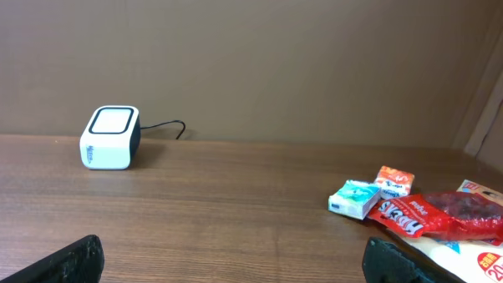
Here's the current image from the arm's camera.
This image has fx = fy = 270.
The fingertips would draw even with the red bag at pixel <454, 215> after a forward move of 0.187 meters.
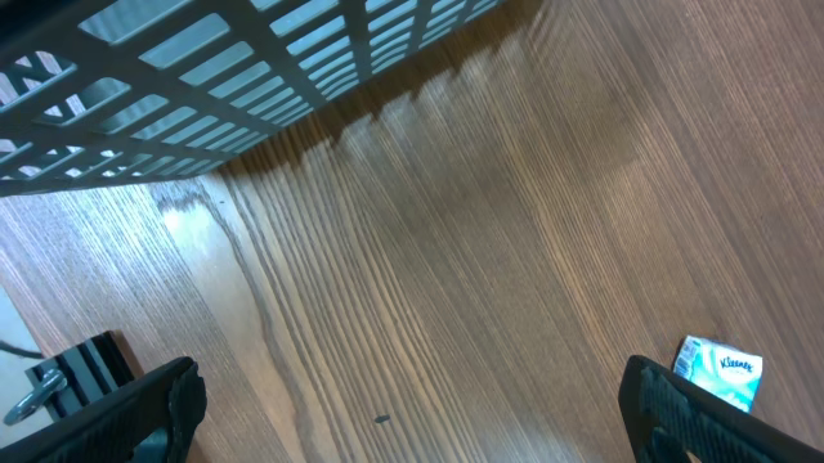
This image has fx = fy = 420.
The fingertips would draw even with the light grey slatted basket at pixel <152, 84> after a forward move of 0.074 meters.
